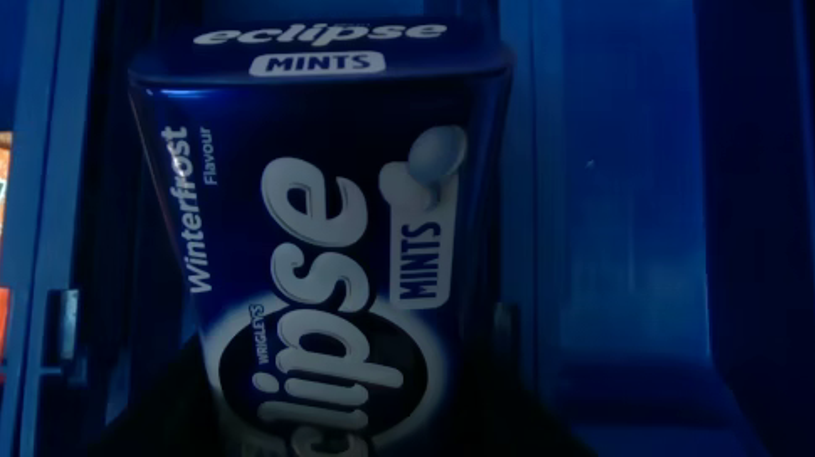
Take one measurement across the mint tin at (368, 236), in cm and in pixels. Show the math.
Actual size ≈ 3.5 cm
Endpoints: (173, 240), (480, 235)
Apparent size = sqrt((480 - 173)^2 + (240 - 235)^2) = 307 px
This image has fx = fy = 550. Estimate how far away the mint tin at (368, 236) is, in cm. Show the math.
Depth = focal length * actual size / apparent size = 550 * 3.5 / 307 = 6.3 cm
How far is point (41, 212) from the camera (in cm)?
10.9
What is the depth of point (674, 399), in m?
0.174
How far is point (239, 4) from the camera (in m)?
0.192
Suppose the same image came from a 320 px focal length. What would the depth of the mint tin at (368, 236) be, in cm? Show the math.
Depth = focal length * actual size / apparent size = 320 * 3.5 / 307 = 3.6 cm
